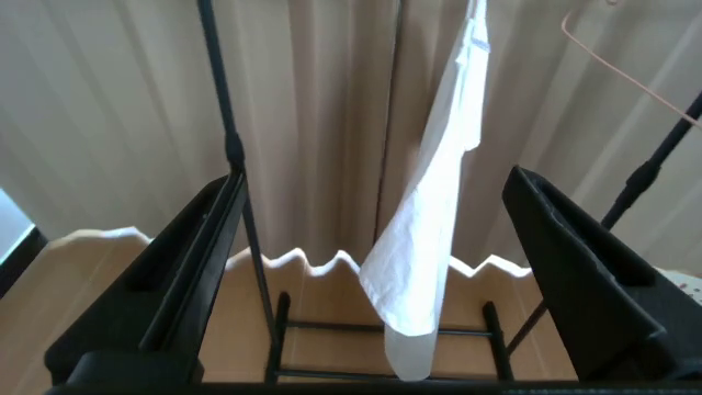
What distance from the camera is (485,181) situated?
3.803ft

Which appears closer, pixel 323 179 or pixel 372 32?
pixel 372 32

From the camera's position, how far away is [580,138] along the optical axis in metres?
1.031

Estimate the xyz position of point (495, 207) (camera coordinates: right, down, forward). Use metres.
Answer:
(0.499, 0.045, 1.215)

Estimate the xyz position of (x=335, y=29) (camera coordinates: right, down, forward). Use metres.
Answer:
(-0.031, -0.389, 0.842)

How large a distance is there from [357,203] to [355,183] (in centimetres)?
8.5

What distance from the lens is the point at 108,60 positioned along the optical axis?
0.926m

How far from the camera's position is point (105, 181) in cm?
126.6

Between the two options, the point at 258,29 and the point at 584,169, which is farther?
the point at 584,169

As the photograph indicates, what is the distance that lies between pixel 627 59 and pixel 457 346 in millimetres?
968

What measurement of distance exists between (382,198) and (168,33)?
747mm

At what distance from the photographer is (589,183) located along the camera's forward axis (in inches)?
44.57

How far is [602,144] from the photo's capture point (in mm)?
1022

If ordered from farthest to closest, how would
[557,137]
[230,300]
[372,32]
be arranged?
[230,300], [557,137], [372,32]

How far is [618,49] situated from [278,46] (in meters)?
0.824

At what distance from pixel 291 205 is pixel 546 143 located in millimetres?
831

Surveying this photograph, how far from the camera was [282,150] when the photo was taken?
3.566 feet

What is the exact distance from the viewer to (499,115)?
1003 mm

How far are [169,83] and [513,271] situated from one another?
4.559 feet

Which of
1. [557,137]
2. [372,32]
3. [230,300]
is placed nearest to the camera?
[372,32]

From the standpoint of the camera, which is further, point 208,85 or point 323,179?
point 323,179

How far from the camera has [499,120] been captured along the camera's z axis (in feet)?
3.315

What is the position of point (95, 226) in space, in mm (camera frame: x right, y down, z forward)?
(-1037, 132, 1462)
